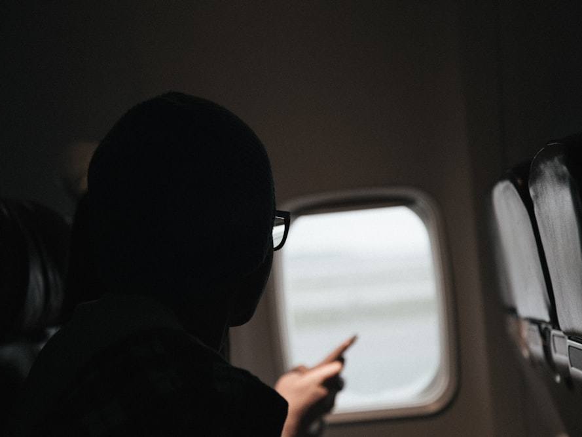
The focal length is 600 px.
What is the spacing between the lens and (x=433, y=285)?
2.60m

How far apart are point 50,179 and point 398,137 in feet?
4.82

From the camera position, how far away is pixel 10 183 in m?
2.54

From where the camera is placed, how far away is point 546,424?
238 cm

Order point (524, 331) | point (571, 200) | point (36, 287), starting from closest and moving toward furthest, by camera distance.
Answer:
point (571, 200) → point (36, 287) → point (524, 331)

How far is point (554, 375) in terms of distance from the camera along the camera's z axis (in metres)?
1.72

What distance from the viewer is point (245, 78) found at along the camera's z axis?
2481 mm

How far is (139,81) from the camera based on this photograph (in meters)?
2.49

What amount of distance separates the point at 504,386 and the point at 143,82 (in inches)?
78.4

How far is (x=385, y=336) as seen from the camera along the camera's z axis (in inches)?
105

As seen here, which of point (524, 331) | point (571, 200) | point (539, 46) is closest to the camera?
point (571, 200)

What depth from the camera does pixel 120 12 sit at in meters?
2.46

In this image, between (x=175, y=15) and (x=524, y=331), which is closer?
(x=524, y=331)

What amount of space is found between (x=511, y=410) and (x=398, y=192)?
41.5 inches

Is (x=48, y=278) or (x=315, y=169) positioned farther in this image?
(x=315, y=169)

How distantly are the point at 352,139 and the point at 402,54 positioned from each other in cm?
39

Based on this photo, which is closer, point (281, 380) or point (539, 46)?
point (281, 380)

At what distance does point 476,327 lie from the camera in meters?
2.57

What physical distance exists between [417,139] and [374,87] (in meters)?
0.27

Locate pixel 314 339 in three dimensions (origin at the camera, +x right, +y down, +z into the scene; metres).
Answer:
(0.10, 0.54, 2.67)

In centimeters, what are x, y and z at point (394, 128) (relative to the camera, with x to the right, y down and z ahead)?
(42, -37, 248)

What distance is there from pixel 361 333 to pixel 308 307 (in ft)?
0.85

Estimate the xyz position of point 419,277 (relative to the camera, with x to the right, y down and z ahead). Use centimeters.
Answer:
(55, 25, 260)
